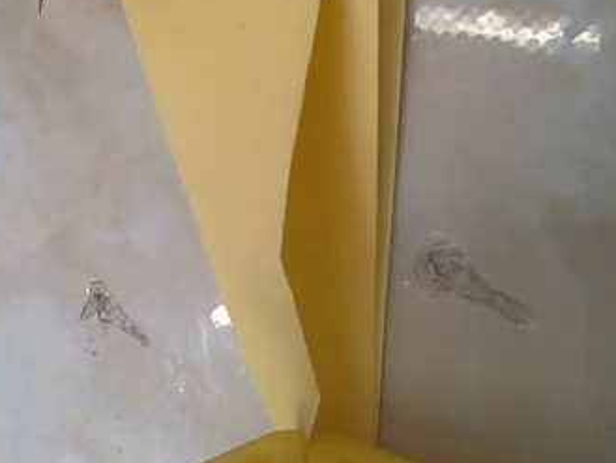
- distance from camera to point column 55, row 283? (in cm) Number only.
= 11.5
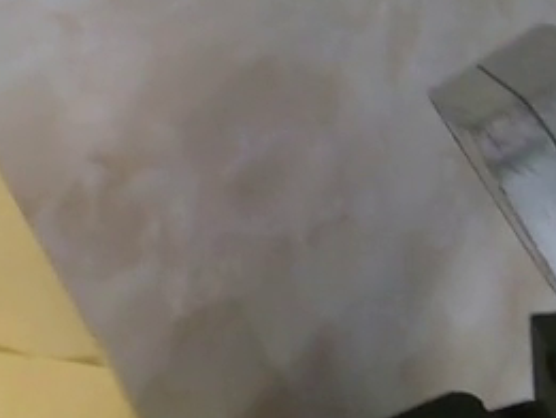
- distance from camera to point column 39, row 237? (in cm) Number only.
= 14.0
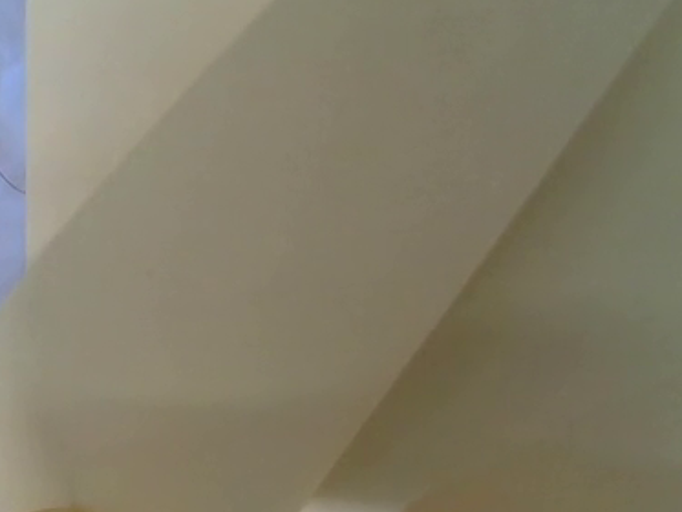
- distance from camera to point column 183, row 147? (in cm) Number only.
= 7.9
